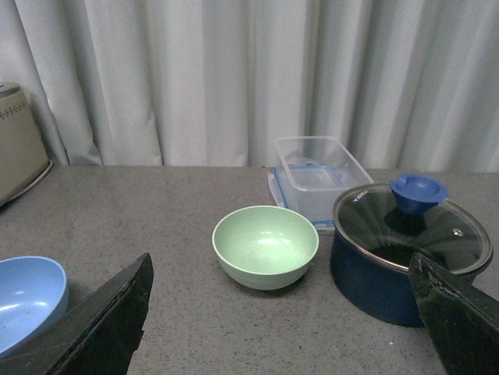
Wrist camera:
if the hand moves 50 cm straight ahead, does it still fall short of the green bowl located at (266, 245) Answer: No.
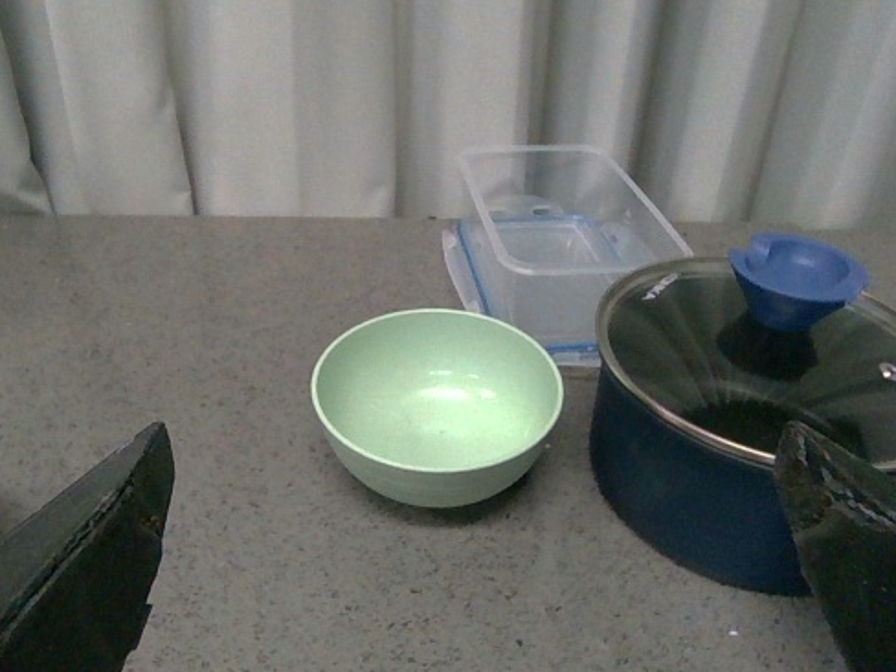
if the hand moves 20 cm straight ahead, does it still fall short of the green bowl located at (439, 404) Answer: Yes.
